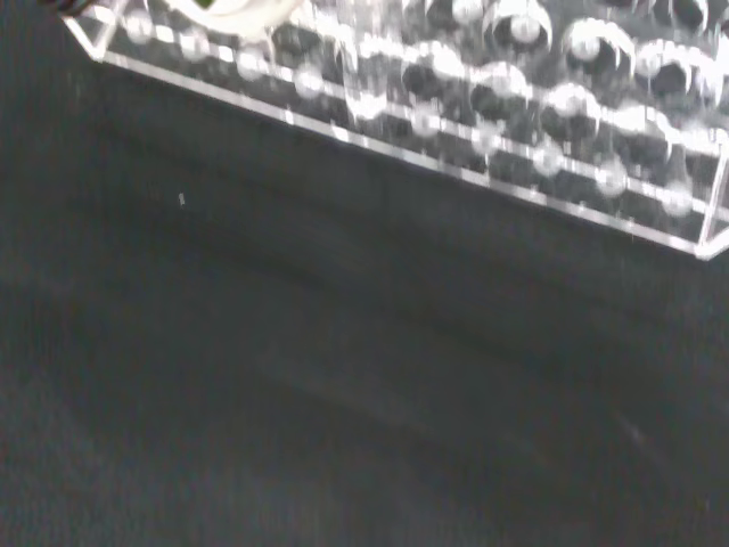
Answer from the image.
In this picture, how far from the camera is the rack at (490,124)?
About 25.4 cm from the camera.
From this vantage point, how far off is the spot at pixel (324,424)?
Depth: 24.3 cm.
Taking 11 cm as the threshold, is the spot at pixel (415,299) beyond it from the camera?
yep
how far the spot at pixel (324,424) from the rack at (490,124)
Best guess: 12.3 cm.
